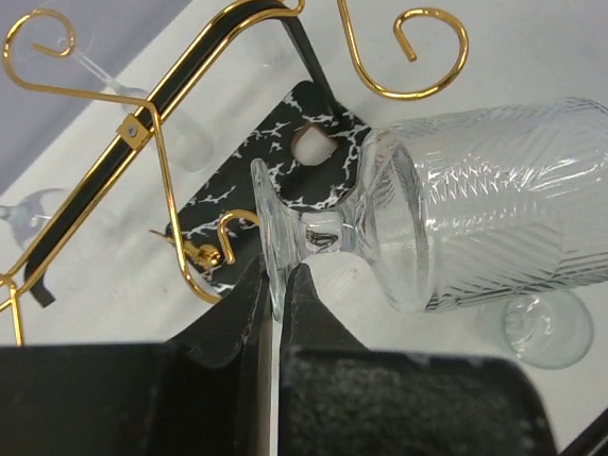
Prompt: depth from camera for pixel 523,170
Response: 12.1 cm

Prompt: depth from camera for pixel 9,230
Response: 57.2 cm

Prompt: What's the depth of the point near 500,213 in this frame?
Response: 11.9 cm

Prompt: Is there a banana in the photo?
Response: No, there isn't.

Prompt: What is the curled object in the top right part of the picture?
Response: It is a curled gold-coloured metal wire, part of a rack.

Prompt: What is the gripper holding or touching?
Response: The base of a clear glass

